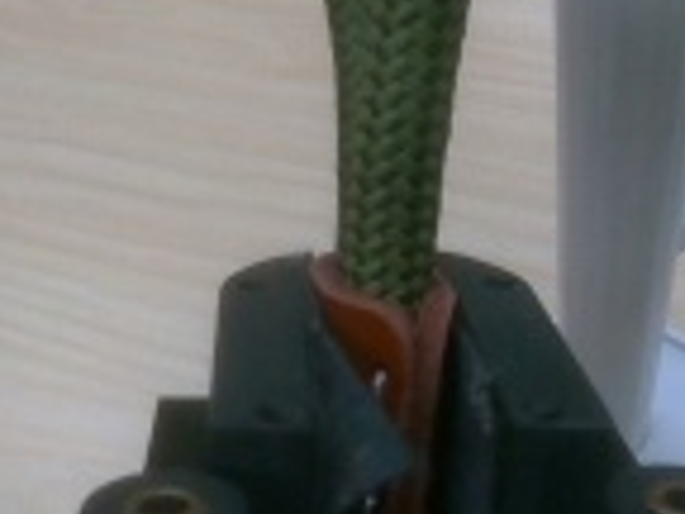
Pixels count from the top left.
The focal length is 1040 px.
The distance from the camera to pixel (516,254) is 28.9 centimeters.
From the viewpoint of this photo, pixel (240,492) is 7.3 centimeters away.
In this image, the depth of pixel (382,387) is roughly 9.3 centimeters.
